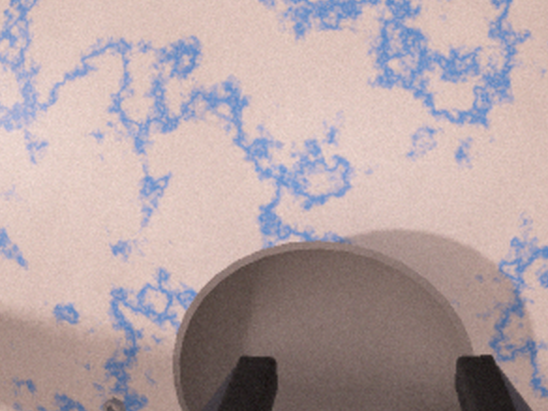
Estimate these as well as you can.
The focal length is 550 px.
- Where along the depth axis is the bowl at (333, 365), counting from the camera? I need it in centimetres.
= 23
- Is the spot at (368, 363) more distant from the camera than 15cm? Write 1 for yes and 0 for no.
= 1
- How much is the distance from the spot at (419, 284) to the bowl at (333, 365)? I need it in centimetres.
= 6
